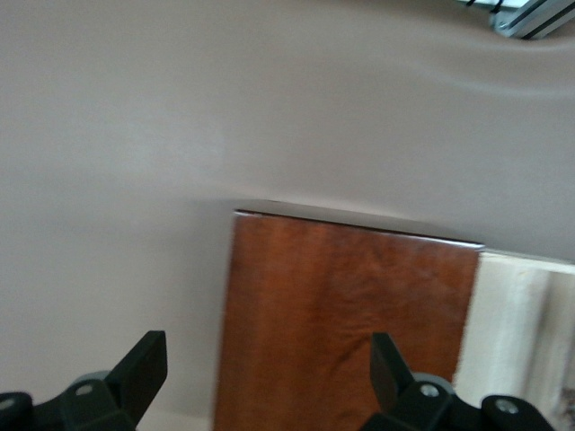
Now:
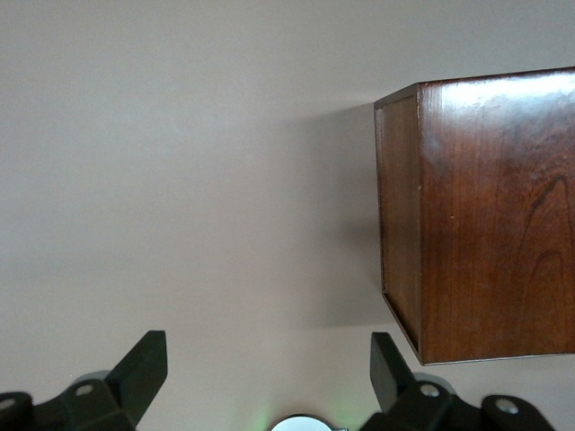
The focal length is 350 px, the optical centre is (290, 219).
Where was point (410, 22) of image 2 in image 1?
[311, 132]
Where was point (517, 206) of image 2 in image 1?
[322, 356]
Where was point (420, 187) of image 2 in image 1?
[224, 312]
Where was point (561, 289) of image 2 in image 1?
out of view
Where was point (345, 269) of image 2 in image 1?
[208, 357]
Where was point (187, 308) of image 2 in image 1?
[45, 357]
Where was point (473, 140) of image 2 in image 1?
[282, 279]
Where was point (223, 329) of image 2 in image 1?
hidden
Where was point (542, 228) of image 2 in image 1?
[345, 386]
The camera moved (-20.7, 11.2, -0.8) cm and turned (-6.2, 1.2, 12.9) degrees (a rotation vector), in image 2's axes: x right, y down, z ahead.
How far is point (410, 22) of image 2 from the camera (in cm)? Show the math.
Match in image 1: (311, 132)
Lens distortion: small
Corrected for the turn = (311, 132) rotated by (6.2, -1.2, -12.9) degrees = (279, 89)
Disparity in x = 279 - 410 = -131 px
Pixels from centre = 279 - 290 = -11 px
Depth = (focal length · move right - pixels from centre · move ahead) / disparity = (350 · (-20.7) - (-11) · (-0.8)) / (-131) = (-7245 - 8.8) / (-131) = -7253.8 / (-131) = 55.4 cm
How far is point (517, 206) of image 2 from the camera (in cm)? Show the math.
Match in image 1: (322, 356)
Lens distortion: small
Corrected for the turn = (322, 356) rotated by (6.2, -1.2, -12.9) degrees = (338, 305)
Disparity in x = 338 - 517 = -179 px
Pixels from centre = 338 - 290 = 48 px
Depth = (focal length · move right - pixels from centre · move ahead) / disparity = (350 · (-20.7) - 48 · (-0.8)) / (-179) = (-7245 - (-38.4)) / (-179) = -7206.6 / (-179) = 40.3 cm
